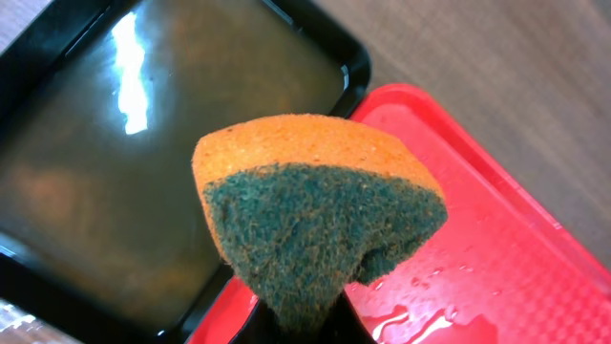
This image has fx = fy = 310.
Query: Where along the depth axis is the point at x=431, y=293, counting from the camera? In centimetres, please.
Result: 28.5
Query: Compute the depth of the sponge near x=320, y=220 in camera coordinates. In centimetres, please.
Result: 6.5
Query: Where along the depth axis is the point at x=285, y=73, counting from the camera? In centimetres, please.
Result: 25.1
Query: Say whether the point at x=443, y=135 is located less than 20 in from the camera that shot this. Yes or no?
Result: yes
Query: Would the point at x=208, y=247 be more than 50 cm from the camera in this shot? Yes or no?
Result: no
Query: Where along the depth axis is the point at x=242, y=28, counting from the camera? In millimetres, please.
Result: 243
